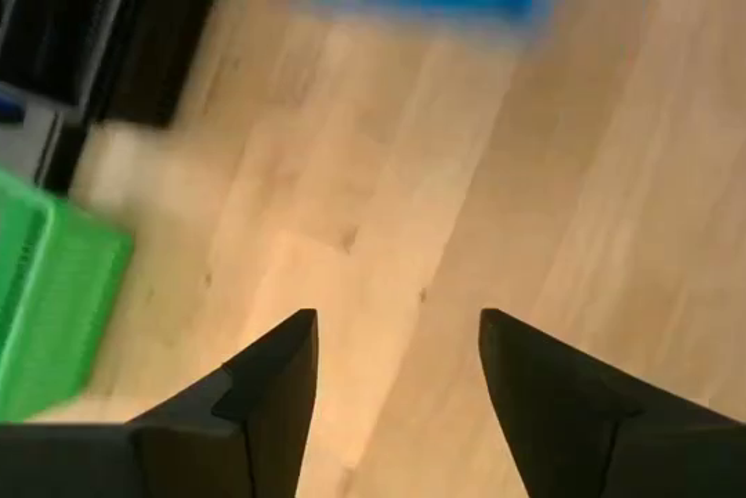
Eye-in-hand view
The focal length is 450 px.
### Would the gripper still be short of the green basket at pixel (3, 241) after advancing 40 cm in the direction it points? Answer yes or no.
No

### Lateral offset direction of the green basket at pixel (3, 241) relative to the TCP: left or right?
left

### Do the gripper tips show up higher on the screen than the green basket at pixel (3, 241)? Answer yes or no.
No

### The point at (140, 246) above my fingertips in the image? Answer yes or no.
Yes

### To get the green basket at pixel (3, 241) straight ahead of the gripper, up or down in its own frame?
Down

